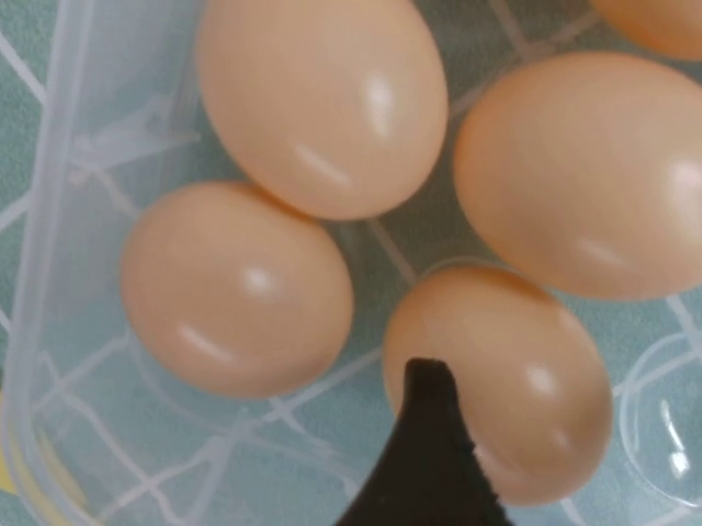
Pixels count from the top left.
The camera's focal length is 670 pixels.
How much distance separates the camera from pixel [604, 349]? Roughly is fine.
16 centimetres
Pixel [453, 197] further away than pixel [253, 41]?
yes
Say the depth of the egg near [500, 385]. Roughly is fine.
12 centimetres
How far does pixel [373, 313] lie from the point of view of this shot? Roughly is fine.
17 centimetres
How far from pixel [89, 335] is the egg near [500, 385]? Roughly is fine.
11 centimetres
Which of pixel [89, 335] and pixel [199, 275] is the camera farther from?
pixel [89, 335]
